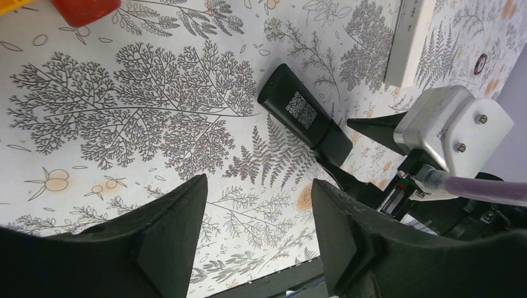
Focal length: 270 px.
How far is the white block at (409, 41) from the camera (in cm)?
30.6
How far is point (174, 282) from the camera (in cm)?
9.5
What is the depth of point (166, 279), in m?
0.087
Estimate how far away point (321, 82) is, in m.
0.269
